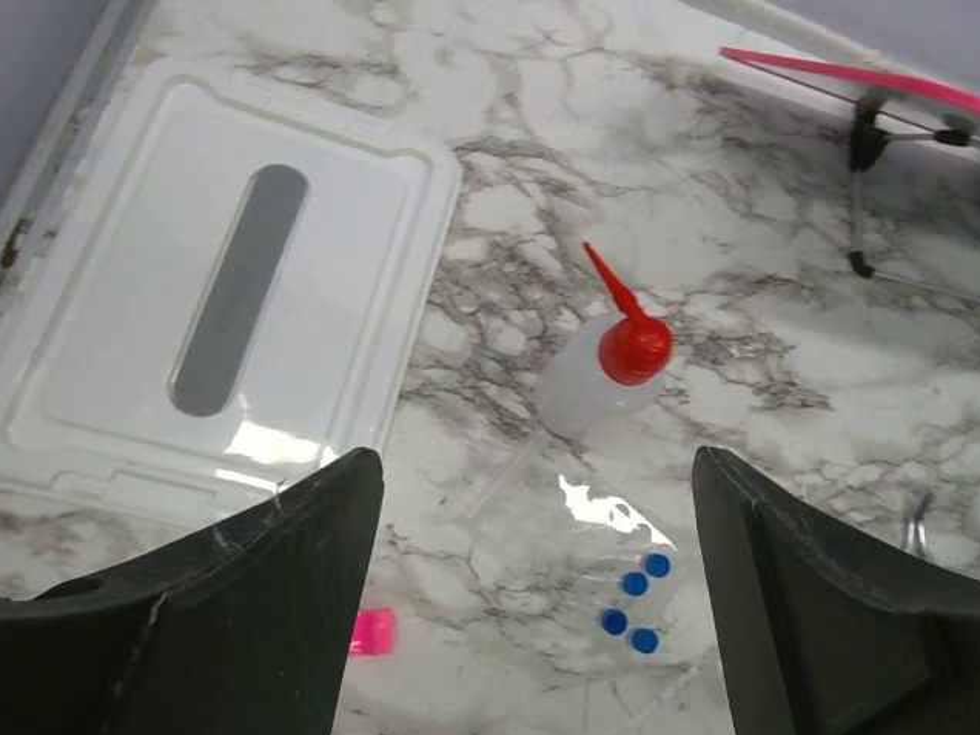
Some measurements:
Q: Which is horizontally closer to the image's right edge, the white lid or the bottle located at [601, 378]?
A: the bottle
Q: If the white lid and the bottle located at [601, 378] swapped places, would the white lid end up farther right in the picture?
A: yes
